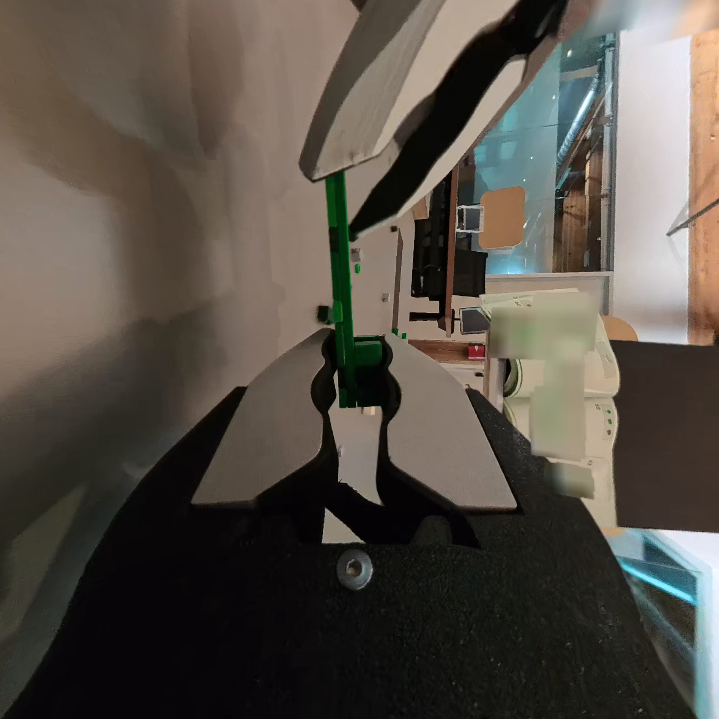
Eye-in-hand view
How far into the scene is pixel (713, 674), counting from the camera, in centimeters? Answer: Estimated at 195.2 cm.
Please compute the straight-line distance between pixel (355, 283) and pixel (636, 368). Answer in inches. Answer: It comes to 18.7 in.
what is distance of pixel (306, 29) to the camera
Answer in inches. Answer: Approximately 7.3 in.
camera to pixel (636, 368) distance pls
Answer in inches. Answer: It's 18.8 in away.
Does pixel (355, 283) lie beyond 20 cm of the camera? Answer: yes
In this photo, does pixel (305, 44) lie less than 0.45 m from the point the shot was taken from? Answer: yes
